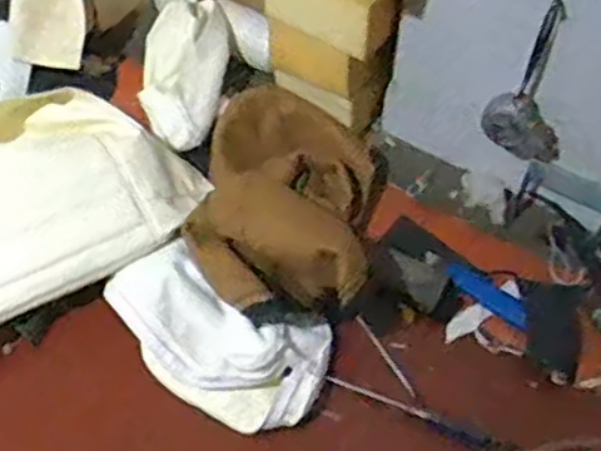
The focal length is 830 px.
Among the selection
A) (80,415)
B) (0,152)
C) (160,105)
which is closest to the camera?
(80,415)

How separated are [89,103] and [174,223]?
0.697 feet

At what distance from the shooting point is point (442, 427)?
0.907 metres

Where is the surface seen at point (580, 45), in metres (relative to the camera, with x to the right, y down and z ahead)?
(0.315, -0.204, 0.951)

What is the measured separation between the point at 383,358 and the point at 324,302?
0.297 ft

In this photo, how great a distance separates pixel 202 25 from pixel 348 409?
553 mm

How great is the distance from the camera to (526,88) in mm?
986

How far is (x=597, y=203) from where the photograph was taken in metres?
1.064

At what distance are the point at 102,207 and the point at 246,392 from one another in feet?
0.851

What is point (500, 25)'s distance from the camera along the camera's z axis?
942 millimetres

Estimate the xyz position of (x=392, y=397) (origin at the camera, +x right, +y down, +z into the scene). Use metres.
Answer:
(0.098, 0.184, 0.920)

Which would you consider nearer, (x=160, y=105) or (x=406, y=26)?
(x=406, y=26)

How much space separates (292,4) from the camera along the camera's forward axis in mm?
1011

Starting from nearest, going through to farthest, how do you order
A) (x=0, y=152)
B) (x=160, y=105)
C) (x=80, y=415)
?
(x=80, y=415) < (x=0, y=152) < (x=160, y=105)

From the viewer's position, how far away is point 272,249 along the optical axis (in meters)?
0.903

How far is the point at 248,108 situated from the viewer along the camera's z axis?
1.059 meters

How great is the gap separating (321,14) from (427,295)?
357 mm

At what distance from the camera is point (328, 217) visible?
920 mm

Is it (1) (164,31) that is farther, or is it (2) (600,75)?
(1) (164,31)

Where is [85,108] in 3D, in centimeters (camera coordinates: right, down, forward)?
(-27.3, -14.8, 102.8)

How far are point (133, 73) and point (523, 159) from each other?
52.8cm

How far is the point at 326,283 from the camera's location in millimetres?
909

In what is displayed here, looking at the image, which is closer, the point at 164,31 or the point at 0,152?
the point at 0,152
